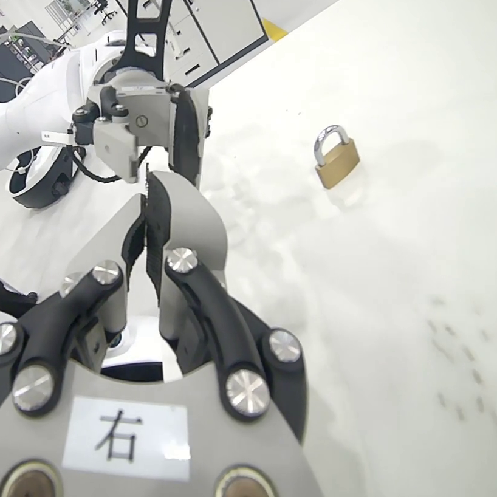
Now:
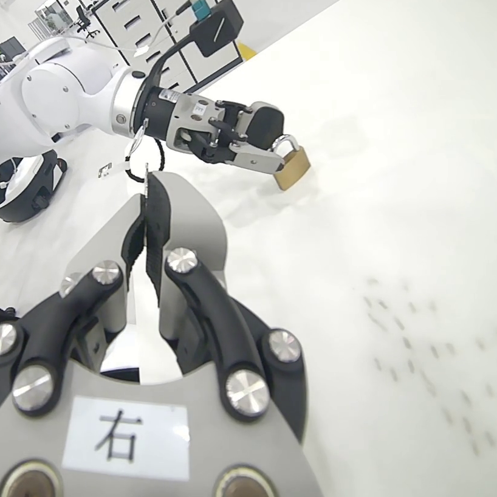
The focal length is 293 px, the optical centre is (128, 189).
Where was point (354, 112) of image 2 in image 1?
[409, 98]
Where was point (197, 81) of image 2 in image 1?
[219, 62]
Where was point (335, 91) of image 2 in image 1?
[386, 73]
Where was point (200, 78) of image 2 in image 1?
[222, 59]
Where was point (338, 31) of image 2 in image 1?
[386, 5]
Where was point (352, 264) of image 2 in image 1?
[411, 278]
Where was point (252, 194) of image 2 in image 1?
[290, 190]
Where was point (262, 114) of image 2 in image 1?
moved
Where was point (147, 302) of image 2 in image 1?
hidden
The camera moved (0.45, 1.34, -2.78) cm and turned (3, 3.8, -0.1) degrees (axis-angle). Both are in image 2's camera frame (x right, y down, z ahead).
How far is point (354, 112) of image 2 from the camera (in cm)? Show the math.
Match in image 1: (409, 98)
Lens distortion: too large to triangulate
Depth ~ 34.3 cm
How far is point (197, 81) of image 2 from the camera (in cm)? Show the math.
Match in image 1: (219, 62)
Lens distortion: small
Without the rotation = (219, 62) rotated by (-3, -3.8, 0.1) degrees = (197, 82)
Disparity in y = 82 - 81 = 1 px, too small to triangulate
Depth ~ 215.6 cm
